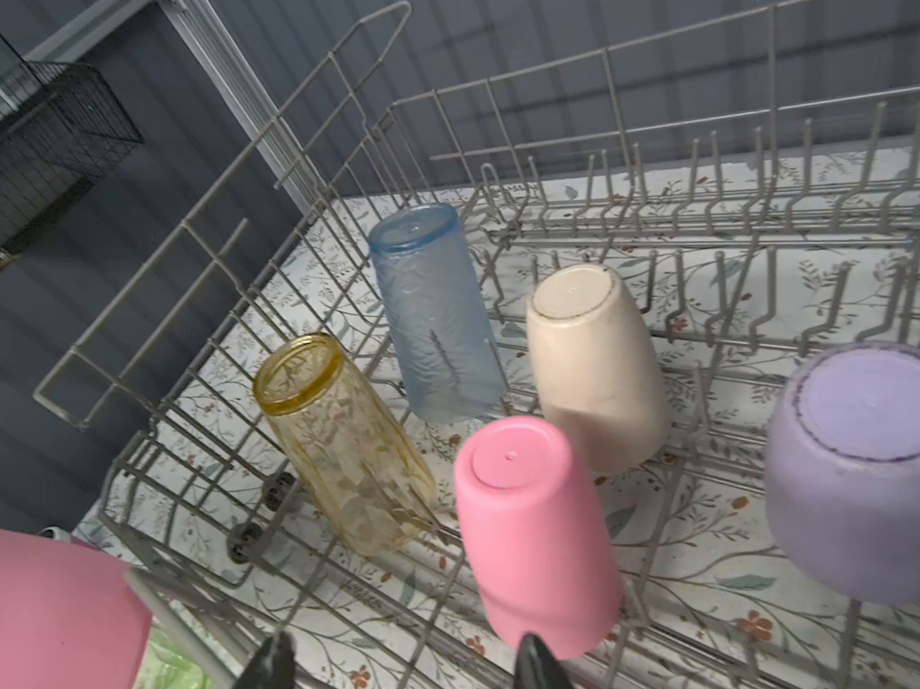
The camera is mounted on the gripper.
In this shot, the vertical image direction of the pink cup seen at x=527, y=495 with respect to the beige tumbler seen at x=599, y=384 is down.
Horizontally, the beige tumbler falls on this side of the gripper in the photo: right
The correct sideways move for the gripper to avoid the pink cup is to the left.
